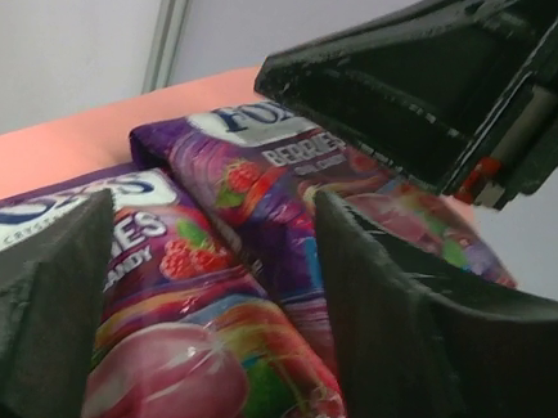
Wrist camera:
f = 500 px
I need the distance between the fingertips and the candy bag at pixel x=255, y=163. 5.8 centimetres
